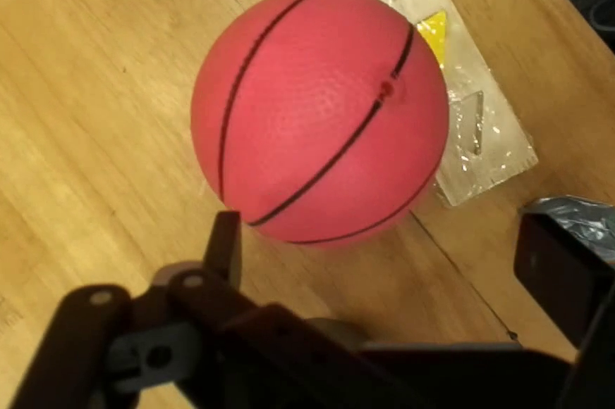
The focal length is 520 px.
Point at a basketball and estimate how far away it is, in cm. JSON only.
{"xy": [320, 100], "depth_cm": 18.9}
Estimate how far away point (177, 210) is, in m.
0.317
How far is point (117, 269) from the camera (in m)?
0.323
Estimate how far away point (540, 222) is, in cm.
14.8
